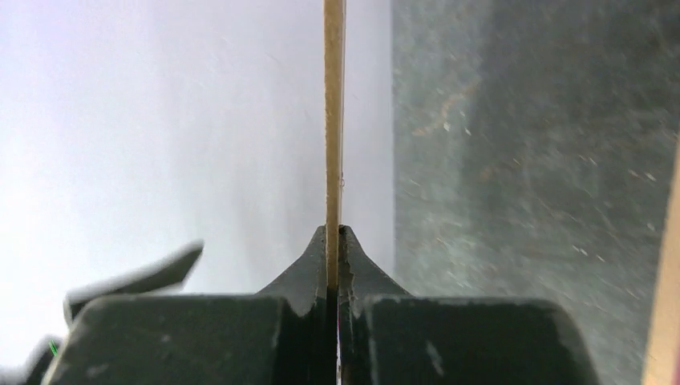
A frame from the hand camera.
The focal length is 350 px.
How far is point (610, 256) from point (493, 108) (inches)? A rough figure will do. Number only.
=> 7
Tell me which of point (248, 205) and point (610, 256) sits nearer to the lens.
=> point (610, 256)
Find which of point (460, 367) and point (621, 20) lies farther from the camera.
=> point (621, 20)
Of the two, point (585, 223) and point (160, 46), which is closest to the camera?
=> point (585, 223)
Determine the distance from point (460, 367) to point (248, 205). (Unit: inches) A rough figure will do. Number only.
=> 27
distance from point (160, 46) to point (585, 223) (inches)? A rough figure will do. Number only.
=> 26
